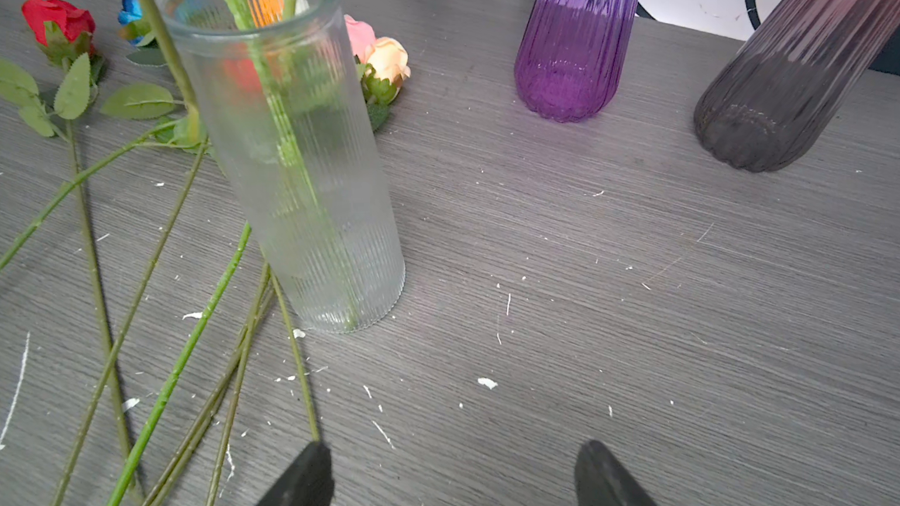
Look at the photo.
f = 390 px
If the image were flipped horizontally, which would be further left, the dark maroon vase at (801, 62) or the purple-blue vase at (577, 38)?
the dark maroon vase
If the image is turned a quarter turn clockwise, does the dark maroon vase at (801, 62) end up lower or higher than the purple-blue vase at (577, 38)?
lower
